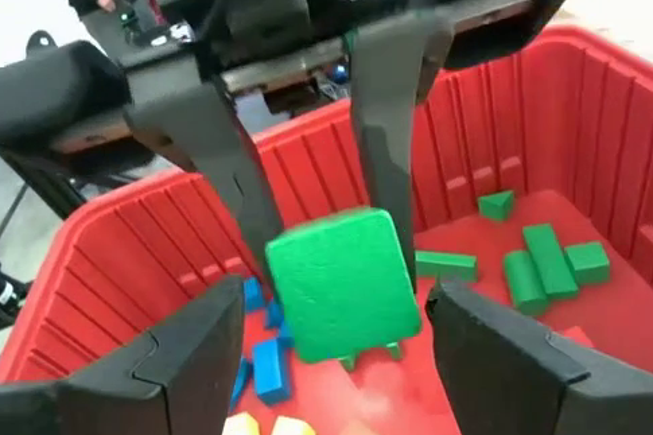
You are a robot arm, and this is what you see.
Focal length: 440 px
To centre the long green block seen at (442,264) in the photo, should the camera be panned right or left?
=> right
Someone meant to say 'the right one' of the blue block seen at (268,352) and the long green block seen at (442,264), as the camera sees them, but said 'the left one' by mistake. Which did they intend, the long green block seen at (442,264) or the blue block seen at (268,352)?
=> the long green block
